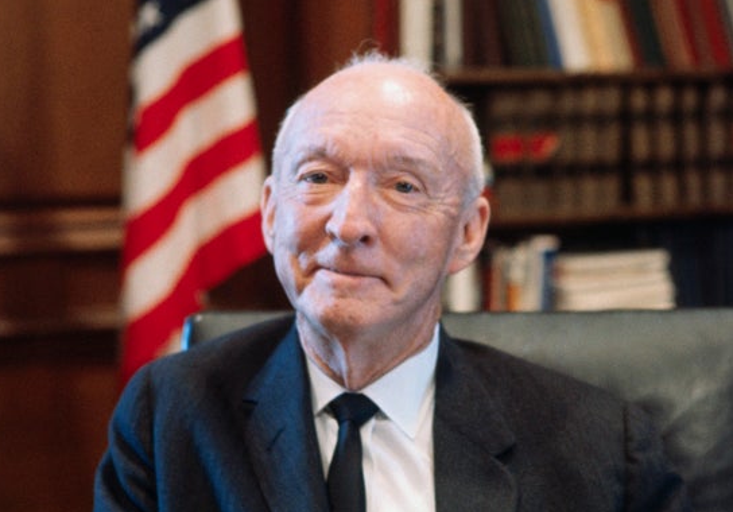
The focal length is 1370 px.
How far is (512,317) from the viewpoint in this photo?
1807 mm

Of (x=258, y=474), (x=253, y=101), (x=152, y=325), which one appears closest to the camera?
(x=258, y=474)

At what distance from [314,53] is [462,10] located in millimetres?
358

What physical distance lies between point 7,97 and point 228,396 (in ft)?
5.46

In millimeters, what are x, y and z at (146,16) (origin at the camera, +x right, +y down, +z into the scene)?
(-451, -490, 2827)

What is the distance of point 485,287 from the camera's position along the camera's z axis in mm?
3231

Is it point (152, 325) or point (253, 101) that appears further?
point (253, 101)

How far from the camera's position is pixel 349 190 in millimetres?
1495

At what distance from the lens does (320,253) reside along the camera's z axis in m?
1.49

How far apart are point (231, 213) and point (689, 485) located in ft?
4.64

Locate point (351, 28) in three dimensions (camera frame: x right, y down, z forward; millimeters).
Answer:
(-34, -505, 3058)

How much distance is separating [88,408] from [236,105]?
0.81 meters

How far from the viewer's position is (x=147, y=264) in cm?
281

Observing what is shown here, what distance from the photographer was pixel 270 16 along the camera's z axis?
3308mm

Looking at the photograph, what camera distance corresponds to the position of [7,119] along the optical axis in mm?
3029

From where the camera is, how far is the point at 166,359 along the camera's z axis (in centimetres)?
160

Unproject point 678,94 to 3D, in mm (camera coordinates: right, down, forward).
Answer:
(772, -399, 3378)

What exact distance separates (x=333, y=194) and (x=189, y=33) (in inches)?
56.6

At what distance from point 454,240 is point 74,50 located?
1.74 meters

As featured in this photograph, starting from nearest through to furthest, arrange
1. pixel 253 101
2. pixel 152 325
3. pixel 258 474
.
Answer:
pixel 258 474, pixel 152 325, pixel 253 101

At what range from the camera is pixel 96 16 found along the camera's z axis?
310 cm

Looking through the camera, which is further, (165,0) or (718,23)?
(718,23)
